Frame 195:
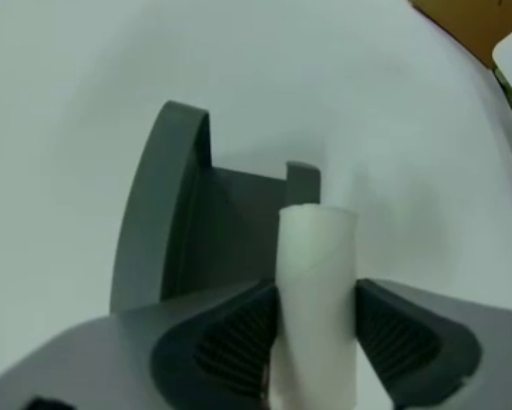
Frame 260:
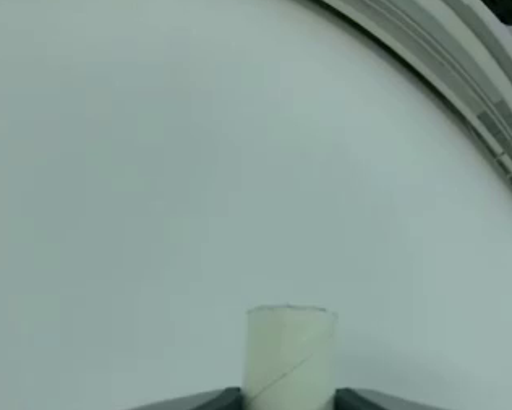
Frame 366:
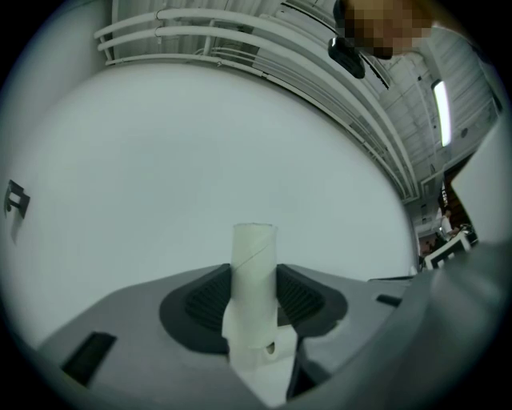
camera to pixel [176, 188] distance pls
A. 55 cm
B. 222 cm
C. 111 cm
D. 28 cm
D

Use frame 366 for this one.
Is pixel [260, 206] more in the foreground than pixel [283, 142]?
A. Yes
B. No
A

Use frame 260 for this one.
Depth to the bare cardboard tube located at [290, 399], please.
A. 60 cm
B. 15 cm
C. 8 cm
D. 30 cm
C

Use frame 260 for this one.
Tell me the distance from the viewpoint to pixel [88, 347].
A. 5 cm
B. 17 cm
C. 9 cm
B

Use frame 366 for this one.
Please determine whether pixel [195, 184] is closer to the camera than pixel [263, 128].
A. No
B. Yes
B

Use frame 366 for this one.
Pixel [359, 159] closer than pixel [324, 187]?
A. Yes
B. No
B

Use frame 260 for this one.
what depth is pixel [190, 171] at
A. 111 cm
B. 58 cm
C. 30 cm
C

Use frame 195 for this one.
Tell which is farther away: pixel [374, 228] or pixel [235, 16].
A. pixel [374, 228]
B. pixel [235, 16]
B

